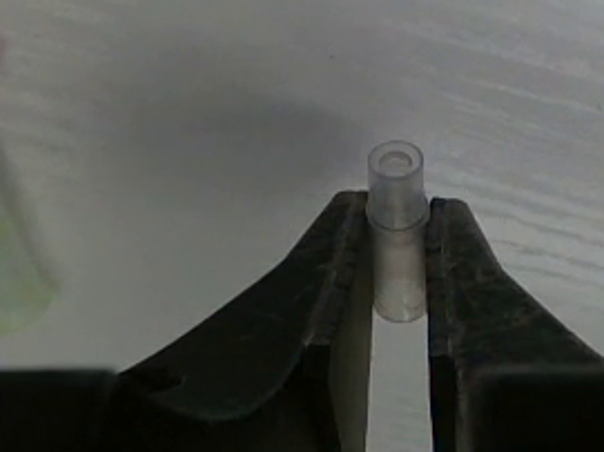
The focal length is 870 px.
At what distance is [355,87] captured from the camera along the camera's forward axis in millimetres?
164

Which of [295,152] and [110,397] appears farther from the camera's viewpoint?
[295,152]

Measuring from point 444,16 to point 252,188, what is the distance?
0.161 ft

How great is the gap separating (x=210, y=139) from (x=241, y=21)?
2.3cm

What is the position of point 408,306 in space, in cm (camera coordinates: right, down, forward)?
(1.7, 1.3, 14.1)

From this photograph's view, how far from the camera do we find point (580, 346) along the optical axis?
3.26 inches

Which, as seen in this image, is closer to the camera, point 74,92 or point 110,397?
point 110,397

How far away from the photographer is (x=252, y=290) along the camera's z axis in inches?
4.09

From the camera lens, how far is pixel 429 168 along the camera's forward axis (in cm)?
17.3

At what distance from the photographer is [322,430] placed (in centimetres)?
7.1

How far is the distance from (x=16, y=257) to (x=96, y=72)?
0.128 ft

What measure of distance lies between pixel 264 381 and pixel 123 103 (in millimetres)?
98

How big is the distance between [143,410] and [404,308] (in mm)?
103

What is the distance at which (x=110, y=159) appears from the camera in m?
0.167

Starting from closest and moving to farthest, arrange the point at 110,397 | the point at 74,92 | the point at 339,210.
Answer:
1. the point at 110,397
2. the point at 339,210
3. the point at 74,92

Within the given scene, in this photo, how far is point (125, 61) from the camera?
0.159 metres

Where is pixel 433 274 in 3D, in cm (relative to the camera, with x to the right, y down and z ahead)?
(1.6, 0.6, 10.8)

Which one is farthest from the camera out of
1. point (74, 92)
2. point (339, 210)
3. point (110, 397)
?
point (74, 92)

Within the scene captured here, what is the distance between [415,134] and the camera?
16.9cm

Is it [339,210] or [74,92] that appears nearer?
[339,210]

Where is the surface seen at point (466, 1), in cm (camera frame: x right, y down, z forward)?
(3.1, -4.2, 15.9)

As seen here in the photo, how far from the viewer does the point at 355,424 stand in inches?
3.93

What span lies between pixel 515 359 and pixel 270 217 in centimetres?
10.0
